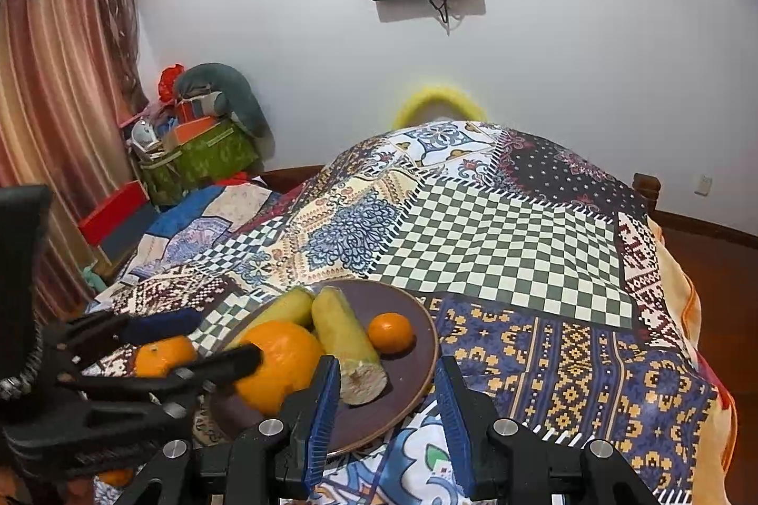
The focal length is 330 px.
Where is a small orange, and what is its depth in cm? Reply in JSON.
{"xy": [389, 332], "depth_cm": 23.0}
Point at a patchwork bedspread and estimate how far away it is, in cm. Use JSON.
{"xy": [527, 253], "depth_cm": 29.9}
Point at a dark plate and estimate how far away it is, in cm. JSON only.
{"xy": [357, 426], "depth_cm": 19.0}
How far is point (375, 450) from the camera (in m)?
0.185
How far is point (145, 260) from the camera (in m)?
0.807
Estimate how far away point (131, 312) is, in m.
0.358
